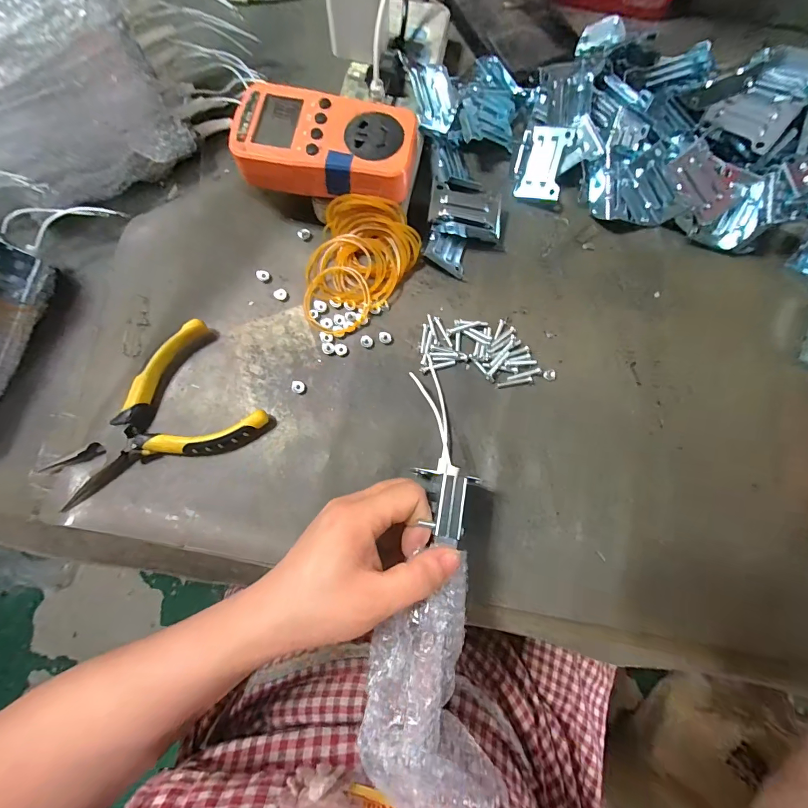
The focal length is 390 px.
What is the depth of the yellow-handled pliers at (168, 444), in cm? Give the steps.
Opposite edges: (203, 322), (62, 510)
True span across the line of sight ≈ 17.0 cm
Span in the image = √((203 − 62)² + (510 − 322)²) = 235 px
Distance = focal length × true span / span in the image = 390 × 17.0 / 235 = 28.2 cm
